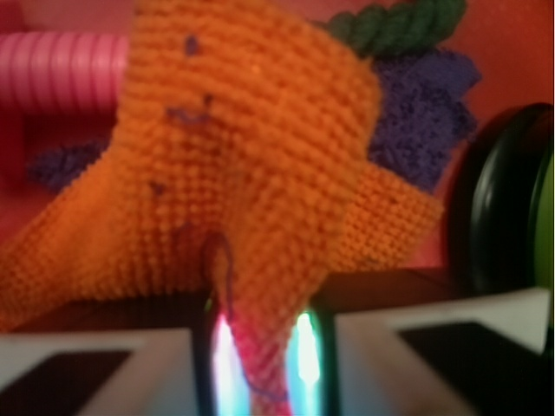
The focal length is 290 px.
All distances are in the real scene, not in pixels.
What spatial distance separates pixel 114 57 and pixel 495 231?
4.14 inches

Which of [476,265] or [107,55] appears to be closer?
[107,55]

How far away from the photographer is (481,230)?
3.15 inches

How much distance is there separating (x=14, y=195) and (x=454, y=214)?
12.4 centimetres

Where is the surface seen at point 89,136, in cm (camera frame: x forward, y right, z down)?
(6.9, -4.3, -1.9)

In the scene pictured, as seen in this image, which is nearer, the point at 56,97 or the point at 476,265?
the point at 56,97

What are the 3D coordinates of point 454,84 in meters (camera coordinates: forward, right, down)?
(0.071, 0.050, -0.033)

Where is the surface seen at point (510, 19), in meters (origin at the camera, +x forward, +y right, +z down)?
(0.091, 0.091, -0.071)

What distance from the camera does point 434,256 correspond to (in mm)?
89

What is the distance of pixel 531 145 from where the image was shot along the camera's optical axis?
7.6 cm

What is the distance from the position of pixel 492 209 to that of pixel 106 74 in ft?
0.339

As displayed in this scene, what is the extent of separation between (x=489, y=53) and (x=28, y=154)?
14.4 centimetres

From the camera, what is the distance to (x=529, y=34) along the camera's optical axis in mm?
93

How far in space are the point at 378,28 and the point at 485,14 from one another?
65 millimetres

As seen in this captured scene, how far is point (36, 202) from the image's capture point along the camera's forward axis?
2.66 inches

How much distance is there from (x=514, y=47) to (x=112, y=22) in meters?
0.133

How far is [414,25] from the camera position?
0.062 m

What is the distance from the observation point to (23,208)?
0.220 ft

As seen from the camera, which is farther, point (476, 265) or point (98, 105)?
point (476, 265)

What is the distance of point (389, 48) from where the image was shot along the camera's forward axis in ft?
0.209

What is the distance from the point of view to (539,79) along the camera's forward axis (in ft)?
0.311
